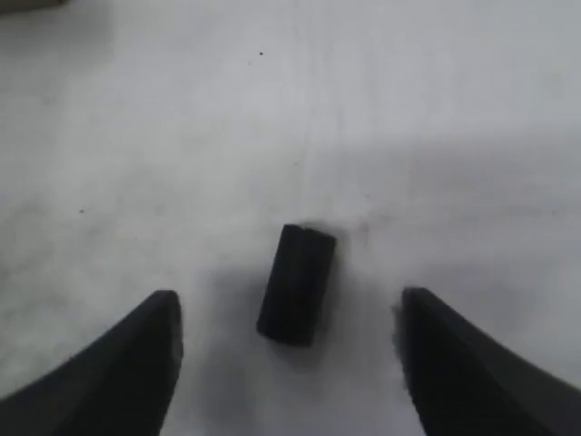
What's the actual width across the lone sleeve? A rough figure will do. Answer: 19 millimeters.
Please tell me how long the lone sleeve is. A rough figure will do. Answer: 35 millimeters.
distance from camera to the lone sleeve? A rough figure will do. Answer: 135 millimeters.
